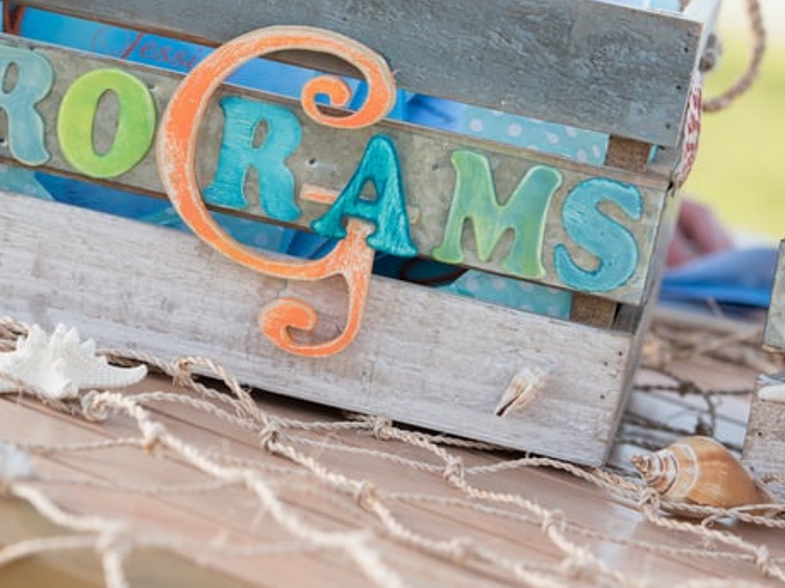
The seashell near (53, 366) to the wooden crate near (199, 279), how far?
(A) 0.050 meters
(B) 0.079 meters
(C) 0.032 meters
(B)
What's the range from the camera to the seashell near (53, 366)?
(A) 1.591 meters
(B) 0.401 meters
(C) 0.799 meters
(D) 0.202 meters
(C)
